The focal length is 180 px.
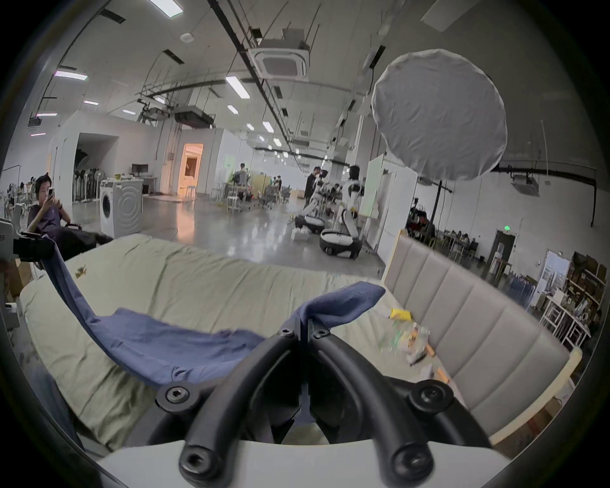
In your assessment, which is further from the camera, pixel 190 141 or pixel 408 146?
pixel 190 141

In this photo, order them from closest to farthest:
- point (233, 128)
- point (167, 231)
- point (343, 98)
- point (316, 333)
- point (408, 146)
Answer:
point (316, 333)
point (408, 146)
point (167, 231)
point (343, 98)
point (233, 128)

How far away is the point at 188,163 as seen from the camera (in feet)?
20.135

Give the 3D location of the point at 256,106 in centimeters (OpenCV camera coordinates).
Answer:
(-196.6, -554.1, 573.3)

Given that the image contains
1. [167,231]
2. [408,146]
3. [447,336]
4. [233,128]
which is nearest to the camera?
[447,336]

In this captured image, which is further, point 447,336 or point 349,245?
point 349,245

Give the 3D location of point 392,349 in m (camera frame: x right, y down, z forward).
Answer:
(0.328, 0.398, 0.556)

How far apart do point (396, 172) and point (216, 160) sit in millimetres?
6345

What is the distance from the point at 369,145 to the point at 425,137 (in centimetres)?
553.8

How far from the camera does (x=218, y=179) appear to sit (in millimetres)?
6458

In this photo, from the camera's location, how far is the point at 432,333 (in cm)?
57.8

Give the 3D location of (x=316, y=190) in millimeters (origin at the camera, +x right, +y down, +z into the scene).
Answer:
(252, -1196, 3913)

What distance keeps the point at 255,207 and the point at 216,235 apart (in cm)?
363.8

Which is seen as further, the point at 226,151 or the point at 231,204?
the point at 226,151

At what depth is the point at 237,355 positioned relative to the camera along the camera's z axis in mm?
446

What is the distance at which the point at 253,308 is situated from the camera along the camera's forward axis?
677 mm

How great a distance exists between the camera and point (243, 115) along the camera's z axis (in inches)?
241.69

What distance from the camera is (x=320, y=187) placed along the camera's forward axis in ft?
12.746

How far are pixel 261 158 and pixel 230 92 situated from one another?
10.103 feet

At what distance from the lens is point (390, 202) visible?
3223 millimetres

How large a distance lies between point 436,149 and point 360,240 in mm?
2269

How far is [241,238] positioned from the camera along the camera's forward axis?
3.125 m

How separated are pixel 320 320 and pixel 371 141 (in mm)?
6719
